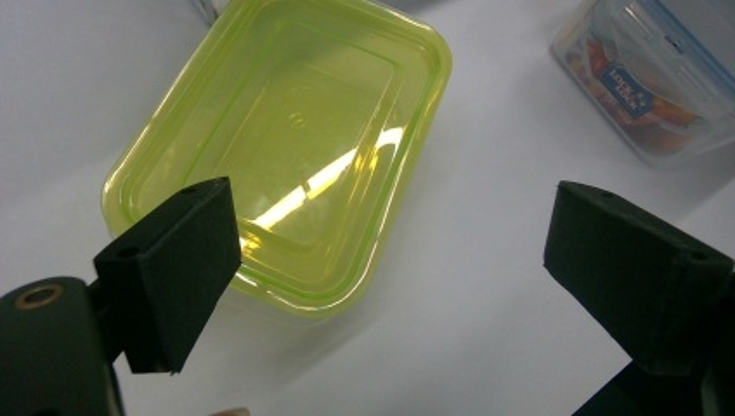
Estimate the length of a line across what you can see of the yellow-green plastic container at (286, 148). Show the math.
Actual size ≈ 10.8 cm
Edges: (172, 87), (403, 189)
Size in the image = √((403 - 172)² + (189 - 87)²) = 253 px
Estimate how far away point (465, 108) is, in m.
0.235
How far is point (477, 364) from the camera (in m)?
0.188
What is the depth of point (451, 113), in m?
0.232
